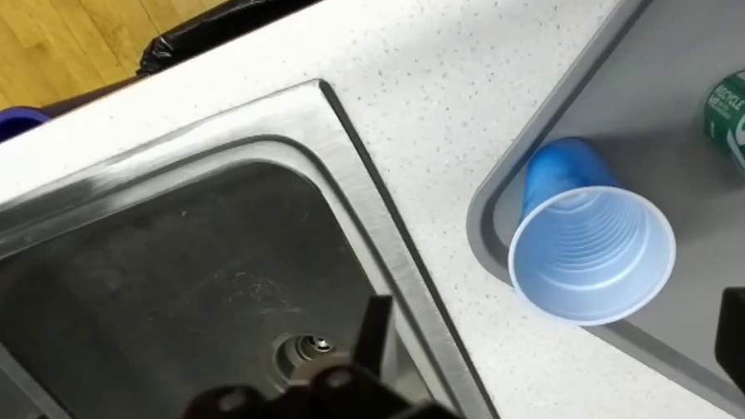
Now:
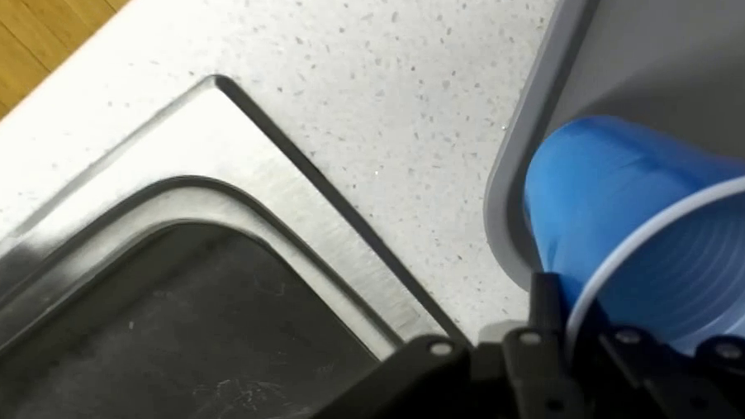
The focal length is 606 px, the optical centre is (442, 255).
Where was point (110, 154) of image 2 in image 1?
[234, 109]
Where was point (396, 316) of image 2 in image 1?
[392, 259]
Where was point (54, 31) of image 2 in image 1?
out of view
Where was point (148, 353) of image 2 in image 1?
[190, 237]
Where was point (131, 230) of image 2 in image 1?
[231, 159]
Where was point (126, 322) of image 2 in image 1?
[181, 211]
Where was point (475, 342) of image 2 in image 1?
[439, 290]
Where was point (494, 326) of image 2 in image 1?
[454, 283]
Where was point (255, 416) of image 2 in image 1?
[258, 304]
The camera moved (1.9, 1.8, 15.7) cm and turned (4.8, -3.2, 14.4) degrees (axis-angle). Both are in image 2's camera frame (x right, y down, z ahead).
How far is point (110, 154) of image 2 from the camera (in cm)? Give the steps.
Match in image 1: (234, 109)
Lens distortion: small
Corrected for the turn = (234, 109) rotated by (-4.8, 3.2, -14.4) degrees = (251, 213)
Shift in x = 251 − 110 = 141 px
Pixels from centre = 251 − 442 = -191 px
Depth = (focal length × move right − pixels from centre × move ahead) / shift = (606 × 1.9 − (-191) × 15.7) / 141 = (1151.4 − (-2998.7)) / 141 = 4150.1 / 141 = 29.4 cm
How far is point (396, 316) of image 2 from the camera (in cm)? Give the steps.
Match in image 1: (392, 259)
Lens distortion: small
Corrected for the turn = (392, 259) rotated by (-4.8, 3.2, -14.4) degrees = (434, 317)
Shift in x = 434 − 396 = 38 px
Pixels from centre = 434 − 442 = -8 px
Depth = (focal length × move right − pixels from centre × move ahead) / shift = (606 × 1.9 − (-8) × 15.7) / 38 = (1151.4 − (-125.6)) / 38 = 1277 / 38 = 33.6 cm
